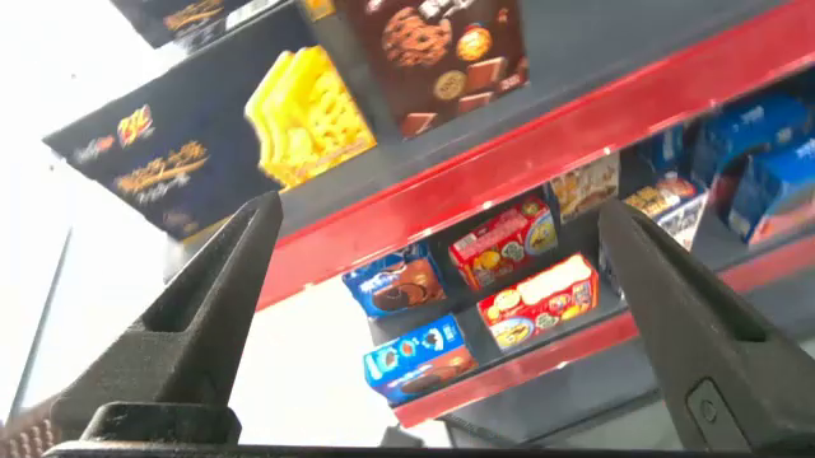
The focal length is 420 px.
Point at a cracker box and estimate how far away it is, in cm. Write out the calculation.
Location: (516, 235)
Opposite edges: (459, 270), (550, 216)
Size in pixels = sqrt((550 - 459)^2 + (270 - 216)^2) = 106 px
Real size: about 14.3 cm
Depth = focal length * real size / size in pixels = 420 * 14.3 / 106 = 56.7 cm
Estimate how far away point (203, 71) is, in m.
0.205
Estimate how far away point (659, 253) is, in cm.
10.1
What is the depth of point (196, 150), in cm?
23.8
